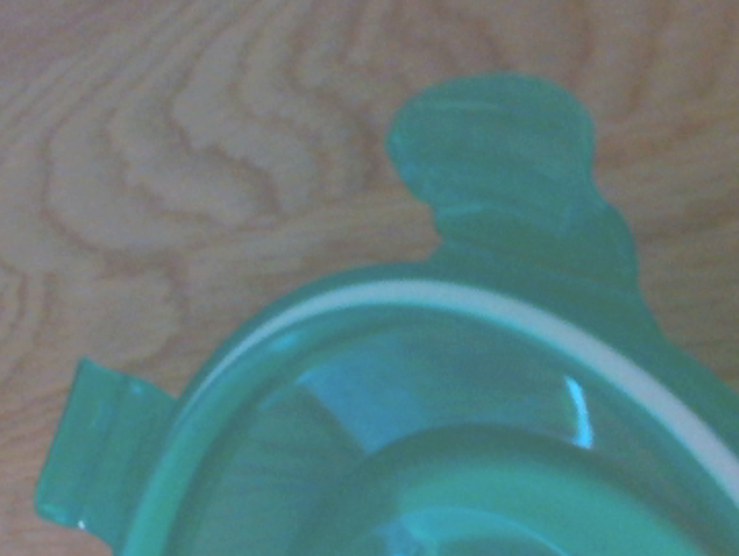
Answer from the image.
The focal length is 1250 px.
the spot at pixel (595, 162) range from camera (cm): 19.6
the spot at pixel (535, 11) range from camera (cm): 20.6
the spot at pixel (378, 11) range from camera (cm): 23.2
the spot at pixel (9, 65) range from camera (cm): 33.0
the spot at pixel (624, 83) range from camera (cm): 19.3
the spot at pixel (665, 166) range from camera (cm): 18.7
